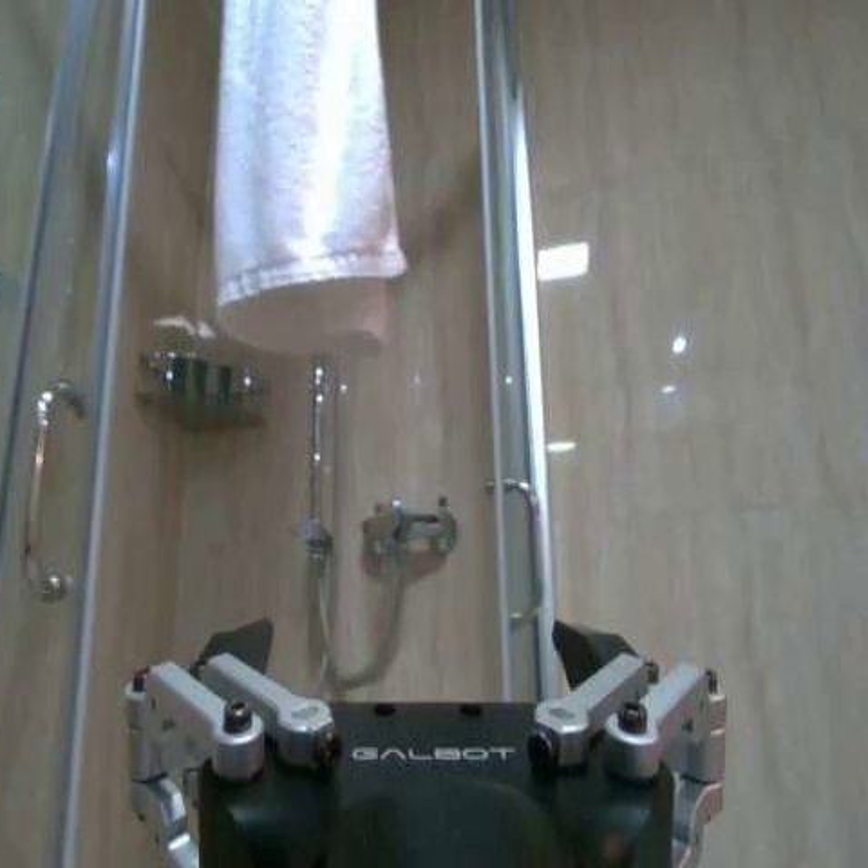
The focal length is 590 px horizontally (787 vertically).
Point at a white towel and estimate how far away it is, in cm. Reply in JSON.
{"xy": [308, 254], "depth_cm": 49.6}
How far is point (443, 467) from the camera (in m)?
1.320
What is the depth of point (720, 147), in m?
1.257
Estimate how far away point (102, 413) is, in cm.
58.7
